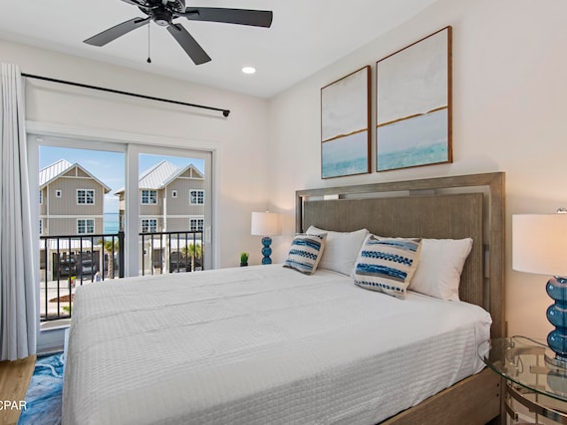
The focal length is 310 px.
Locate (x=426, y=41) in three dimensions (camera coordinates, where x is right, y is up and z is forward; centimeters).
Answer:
(102, 123, 228)

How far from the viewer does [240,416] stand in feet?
3.09

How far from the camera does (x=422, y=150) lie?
233 centimetres

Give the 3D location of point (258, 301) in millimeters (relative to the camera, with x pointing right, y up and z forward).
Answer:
(-143, -507, 1795)

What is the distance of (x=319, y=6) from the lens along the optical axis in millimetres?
2261

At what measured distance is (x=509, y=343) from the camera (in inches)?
64.2

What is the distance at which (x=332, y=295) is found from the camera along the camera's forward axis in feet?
6.29

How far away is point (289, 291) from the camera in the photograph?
202 centimetres

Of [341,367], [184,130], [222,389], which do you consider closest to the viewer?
[222,389]

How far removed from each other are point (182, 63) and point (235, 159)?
1.22m

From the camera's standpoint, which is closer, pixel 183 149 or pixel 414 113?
pixel 414 113

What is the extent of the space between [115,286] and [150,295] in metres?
0.39

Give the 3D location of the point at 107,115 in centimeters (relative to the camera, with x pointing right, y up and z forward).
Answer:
(-176, 96, 308)

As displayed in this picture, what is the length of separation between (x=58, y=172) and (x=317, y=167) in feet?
8.42

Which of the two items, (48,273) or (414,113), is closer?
(414,113)

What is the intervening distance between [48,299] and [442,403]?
12.2ft

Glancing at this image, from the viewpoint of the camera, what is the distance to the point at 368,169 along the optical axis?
2.76m

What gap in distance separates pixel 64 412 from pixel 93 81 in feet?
9.58

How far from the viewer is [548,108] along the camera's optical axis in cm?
174

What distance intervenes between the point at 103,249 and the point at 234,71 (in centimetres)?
240

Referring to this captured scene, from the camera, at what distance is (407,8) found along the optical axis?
2.30 m

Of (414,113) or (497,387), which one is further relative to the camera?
(414,113)

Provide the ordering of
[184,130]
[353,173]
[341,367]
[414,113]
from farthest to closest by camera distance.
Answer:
[184,130], [353,173], [414,113], [341,367]
